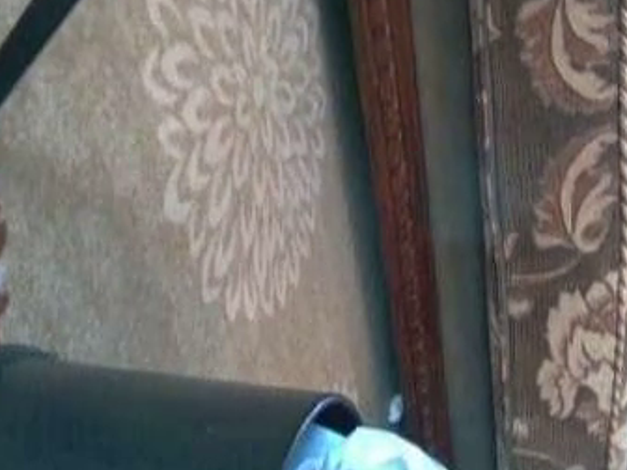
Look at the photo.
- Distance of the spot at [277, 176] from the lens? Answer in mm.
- 820 mm
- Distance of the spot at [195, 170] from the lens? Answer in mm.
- 648 mm
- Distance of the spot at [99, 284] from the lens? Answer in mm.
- 522 mm
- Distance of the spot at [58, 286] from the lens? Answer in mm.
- 480 mm
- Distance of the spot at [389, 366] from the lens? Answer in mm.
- 1256 mm
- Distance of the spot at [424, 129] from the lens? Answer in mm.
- 900 mm
